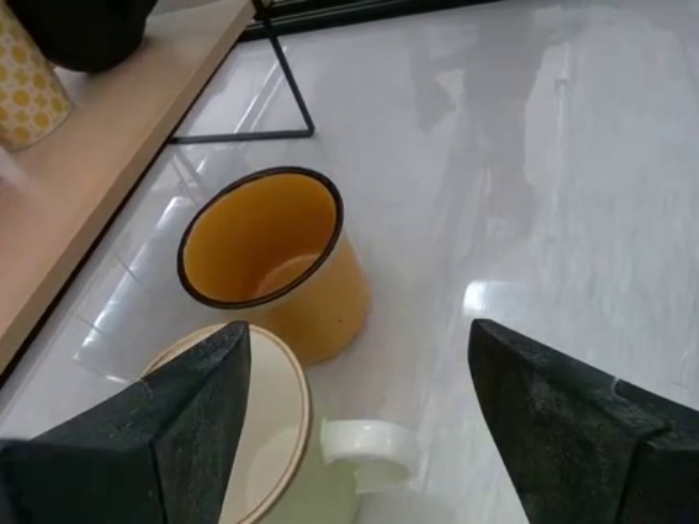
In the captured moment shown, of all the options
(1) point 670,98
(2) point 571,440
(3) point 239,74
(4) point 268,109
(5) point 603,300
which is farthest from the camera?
(3) point 239,74

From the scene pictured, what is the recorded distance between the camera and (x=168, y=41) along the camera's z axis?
39.4cm

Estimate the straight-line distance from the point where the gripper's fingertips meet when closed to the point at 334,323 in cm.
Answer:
20.0

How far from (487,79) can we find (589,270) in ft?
0.802

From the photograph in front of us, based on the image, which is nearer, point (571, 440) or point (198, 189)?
point (571, 440)

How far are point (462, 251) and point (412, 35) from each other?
33.5 centimetres

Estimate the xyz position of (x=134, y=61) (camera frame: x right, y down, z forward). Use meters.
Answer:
(-0.182, -0.169, 0.386)

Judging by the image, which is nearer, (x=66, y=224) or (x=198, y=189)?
(x=66, y=224)

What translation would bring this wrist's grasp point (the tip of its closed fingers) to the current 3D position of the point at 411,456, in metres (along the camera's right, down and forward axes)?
(0.022, 0.060, 0.085)

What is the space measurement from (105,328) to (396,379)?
0.279 m

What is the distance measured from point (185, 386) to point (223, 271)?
271mm

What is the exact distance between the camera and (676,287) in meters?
0.301

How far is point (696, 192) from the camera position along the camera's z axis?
337 millimetres

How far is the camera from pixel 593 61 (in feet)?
1.477

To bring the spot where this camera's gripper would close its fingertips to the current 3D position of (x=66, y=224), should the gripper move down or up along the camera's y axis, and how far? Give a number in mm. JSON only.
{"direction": "up", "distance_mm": 42}

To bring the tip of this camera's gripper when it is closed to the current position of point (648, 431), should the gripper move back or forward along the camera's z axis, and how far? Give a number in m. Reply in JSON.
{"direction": "back", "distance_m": 0.048}

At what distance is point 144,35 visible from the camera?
0.415m

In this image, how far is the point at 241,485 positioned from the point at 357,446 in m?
0.048

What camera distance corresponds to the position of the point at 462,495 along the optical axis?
0.263 metres

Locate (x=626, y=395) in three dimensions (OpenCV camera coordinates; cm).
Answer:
(4.1, 2.0, 7.2)

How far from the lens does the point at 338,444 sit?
0.632ft

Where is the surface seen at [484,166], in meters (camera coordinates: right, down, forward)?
(0.113, -0.081, 0.409)

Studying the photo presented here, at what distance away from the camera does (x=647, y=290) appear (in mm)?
305

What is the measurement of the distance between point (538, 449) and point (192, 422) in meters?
0.058

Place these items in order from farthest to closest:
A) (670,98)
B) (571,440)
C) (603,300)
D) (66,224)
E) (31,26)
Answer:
(670,98), (31,26), (603,300), (66,224), (571,440)

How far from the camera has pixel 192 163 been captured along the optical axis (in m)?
0.541

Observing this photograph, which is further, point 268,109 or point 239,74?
point 239,74
